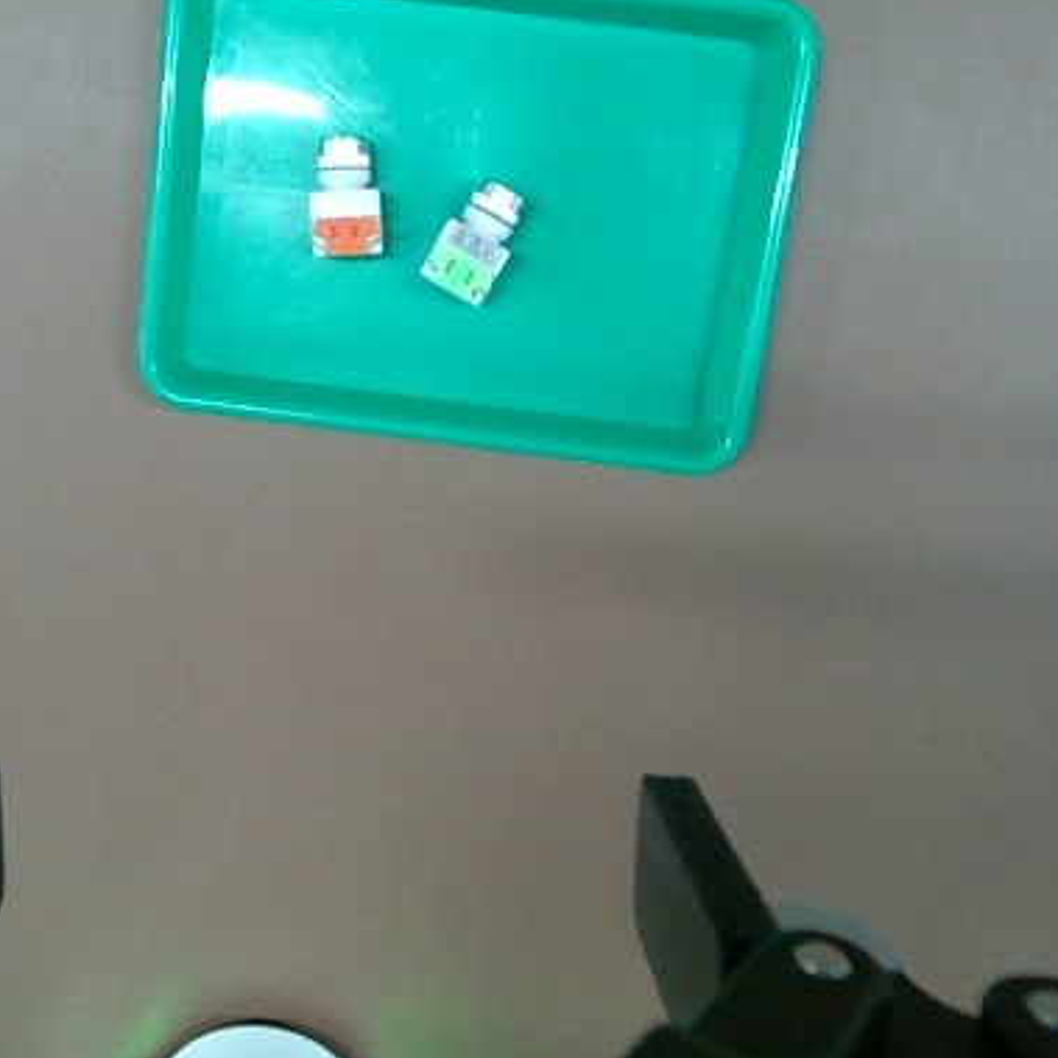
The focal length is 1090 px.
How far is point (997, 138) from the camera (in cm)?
57.8
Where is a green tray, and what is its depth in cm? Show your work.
Pixel: (637, 107)
Edge pixels: (155, 161), (781, 240)
Apparent size = sqrt((781 - 155)^2 + (240 - 161)^2) = 631 px
Real size: about 33.5 cm
Distance = focal length * real size / apparent size = 1090 * 33.5 / 631 = 57.9 cm
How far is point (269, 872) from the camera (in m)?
0.68
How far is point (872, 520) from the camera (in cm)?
62.2
